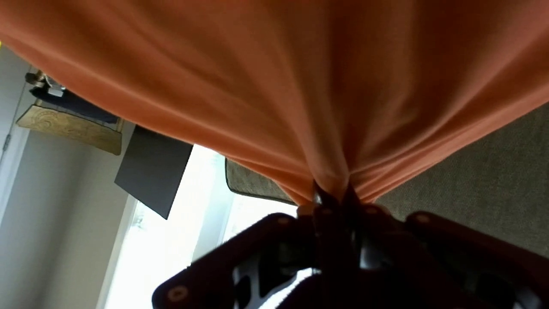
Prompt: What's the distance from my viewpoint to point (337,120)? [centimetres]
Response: 13.7 centimetres.

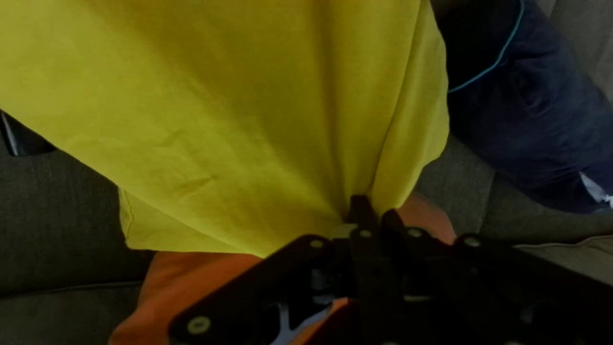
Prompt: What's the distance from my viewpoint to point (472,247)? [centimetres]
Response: 11.7 centimetres.

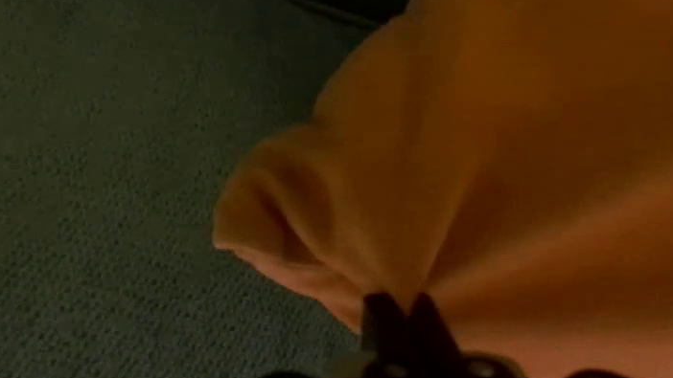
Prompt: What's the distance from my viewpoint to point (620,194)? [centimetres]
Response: 17.4 centimetres.

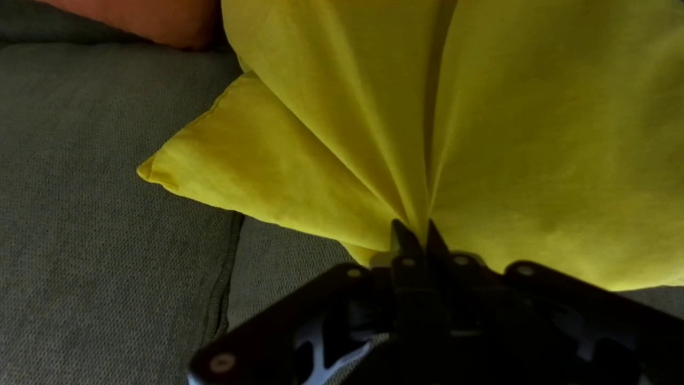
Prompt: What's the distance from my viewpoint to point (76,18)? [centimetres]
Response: 52.1 centimetres.

